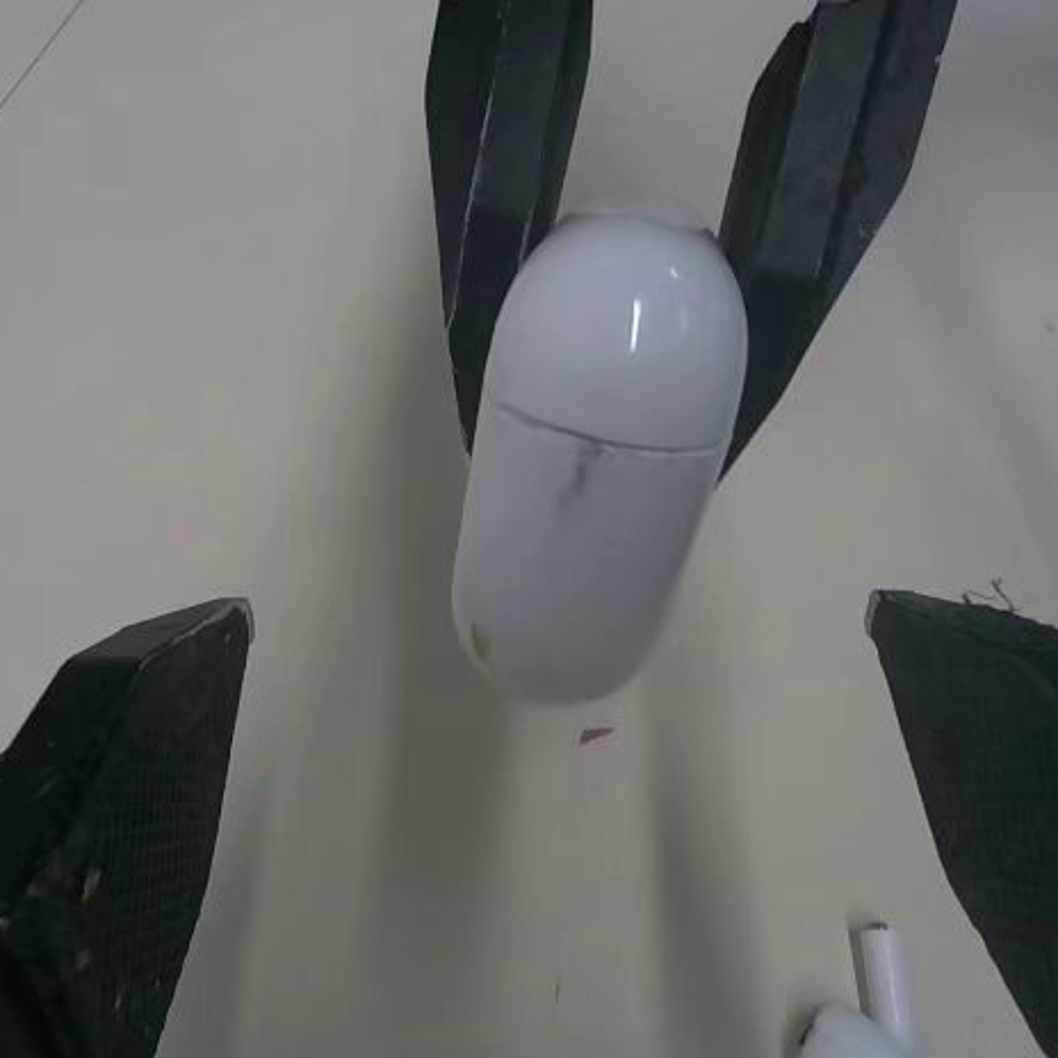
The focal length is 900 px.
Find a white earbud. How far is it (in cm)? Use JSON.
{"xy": [619, 347], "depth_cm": 7.5}
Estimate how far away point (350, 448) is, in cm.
22.3
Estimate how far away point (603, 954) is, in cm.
15.6
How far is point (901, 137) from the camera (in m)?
0.085
